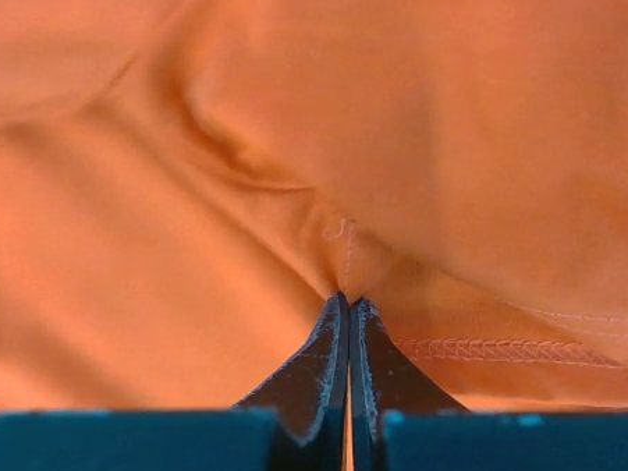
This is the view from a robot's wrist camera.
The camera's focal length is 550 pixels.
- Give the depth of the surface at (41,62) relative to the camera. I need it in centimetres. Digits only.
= 14.3
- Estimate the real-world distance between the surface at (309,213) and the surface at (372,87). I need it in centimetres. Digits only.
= 3.6
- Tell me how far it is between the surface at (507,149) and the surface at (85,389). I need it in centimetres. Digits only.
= 13.9
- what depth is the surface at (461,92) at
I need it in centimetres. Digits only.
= 13.6
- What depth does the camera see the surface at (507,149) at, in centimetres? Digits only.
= 13.6
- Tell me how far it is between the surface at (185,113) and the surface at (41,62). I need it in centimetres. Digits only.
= 3.8
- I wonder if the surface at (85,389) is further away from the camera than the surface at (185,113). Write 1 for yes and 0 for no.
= 1
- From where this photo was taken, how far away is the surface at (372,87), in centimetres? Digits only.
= 13.6
